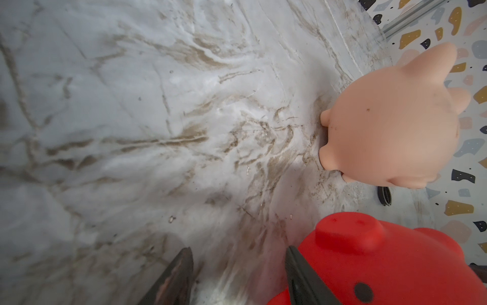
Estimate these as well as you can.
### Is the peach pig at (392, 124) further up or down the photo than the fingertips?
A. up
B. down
A.

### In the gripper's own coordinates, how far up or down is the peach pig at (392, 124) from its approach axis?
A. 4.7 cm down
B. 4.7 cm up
B.

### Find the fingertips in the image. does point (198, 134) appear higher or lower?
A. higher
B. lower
A.

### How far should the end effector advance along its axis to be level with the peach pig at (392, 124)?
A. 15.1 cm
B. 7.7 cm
B.

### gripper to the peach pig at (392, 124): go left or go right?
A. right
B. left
A.

